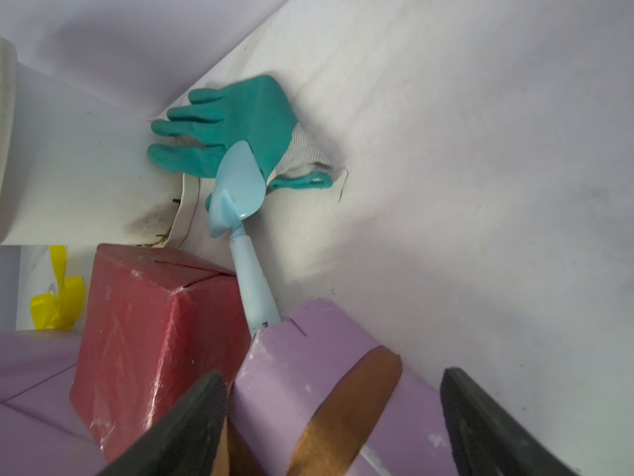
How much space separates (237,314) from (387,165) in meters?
0.157

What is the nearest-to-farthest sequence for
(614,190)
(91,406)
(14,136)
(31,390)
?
(614,190) < (14,136) < (91,406) < (31,390)

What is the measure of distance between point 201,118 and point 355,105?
0.160 m

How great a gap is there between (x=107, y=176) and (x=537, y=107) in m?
0.322

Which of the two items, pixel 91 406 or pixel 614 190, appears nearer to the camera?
pixel 614 190

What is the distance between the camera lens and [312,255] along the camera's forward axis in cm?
20.9

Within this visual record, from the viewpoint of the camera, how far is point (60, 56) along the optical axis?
313 mm

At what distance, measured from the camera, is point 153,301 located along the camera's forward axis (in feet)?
0.610

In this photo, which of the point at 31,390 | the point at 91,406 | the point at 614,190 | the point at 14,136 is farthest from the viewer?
the point at 31,390

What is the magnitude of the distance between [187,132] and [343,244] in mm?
191

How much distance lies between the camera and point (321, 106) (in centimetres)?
21.5

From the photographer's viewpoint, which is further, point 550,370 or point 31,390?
point 31,390

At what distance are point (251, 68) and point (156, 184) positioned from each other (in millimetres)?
145

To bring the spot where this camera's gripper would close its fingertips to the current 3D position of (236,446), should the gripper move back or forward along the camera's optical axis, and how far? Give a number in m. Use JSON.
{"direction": "forward", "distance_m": 0.025}

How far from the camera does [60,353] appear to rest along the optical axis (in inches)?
11.96

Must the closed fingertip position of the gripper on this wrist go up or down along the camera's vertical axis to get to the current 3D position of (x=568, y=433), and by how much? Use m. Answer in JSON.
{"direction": "down", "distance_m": 0.038}

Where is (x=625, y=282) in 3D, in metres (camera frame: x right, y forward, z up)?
(0.140, 0.114, -0.019)

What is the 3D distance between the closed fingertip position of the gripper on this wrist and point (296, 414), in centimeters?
2.7

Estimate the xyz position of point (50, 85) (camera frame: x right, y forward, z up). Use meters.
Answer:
(-0.207, 0.215, 0.111)

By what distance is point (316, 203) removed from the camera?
0.210 m

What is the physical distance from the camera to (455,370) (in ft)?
0.291

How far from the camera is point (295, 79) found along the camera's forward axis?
23.3 cm

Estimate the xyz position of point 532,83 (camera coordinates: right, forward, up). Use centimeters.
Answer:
(11.8, 13.8, 7.9)

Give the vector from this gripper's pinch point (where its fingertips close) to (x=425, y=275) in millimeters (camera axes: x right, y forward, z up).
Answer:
(62, 66, 27)

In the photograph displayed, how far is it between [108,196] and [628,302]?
361mm

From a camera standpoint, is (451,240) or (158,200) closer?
(451,240)

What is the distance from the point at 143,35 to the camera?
0.295 m
